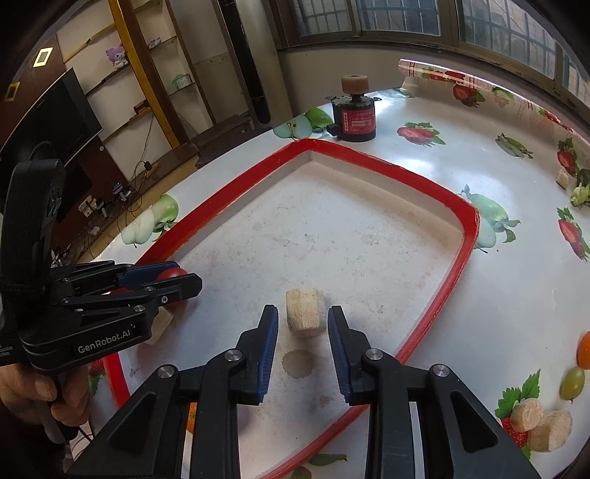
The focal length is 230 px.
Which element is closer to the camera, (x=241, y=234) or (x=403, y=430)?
(x=403, y=430)

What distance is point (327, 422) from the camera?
107mm

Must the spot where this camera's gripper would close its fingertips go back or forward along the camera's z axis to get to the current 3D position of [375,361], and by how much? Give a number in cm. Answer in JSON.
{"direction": "back", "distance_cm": 5.5}

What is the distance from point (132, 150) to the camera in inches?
53.95

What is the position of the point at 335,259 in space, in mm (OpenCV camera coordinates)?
(26, 4, 171)

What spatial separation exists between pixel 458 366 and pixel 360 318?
0.256 feet

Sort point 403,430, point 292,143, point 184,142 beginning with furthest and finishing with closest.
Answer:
point 184,142
point 292,143
point 403,430

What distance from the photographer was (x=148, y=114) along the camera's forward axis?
128.4 centimetres

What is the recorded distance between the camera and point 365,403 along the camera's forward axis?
0.066 m

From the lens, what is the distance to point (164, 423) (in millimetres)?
42

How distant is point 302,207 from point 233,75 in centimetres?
204.8

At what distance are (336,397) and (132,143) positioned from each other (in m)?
2.137

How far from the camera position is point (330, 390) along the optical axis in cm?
11.9

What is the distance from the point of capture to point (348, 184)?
219 millimetres

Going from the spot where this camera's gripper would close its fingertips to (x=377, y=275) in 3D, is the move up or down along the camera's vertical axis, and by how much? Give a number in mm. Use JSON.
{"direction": "up", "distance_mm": 21}

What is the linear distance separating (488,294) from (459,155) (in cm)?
20.0

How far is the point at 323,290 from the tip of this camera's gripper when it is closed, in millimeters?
34

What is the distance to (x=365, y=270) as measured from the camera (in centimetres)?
16.1

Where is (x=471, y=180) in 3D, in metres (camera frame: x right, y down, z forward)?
(0.194, -0.084, 0.196)

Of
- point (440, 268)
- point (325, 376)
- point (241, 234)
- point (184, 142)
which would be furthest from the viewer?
point (184, 142)

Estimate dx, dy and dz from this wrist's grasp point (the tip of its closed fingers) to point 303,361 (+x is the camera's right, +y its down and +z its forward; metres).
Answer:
(0.000, 0.032, 0.003)

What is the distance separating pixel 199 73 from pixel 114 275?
2089mm

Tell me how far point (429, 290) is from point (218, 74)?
7.200ft

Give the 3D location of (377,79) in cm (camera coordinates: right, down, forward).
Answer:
(48.2, -110.5, 105.9)

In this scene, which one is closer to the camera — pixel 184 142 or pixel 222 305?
pixel 222 305

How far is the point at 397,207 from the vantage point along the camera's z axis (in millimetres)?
190

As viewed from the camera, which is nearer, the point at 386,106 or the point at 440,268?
the point at 440,268
